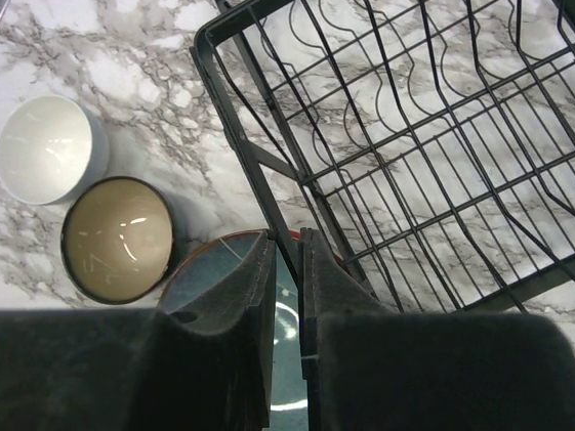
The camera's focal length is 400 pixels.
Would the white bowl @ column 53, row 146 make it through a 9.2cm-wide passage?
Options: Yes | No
No

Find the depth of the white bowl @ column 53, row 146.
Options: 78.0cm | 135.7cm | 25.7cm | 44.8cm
44.8cm

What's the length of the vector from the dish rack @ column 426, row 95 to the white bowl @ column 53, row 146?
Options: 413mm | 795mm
413mm

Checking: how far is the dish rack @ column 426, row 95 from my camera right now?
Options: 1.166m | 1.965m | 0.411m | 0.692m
0.411m

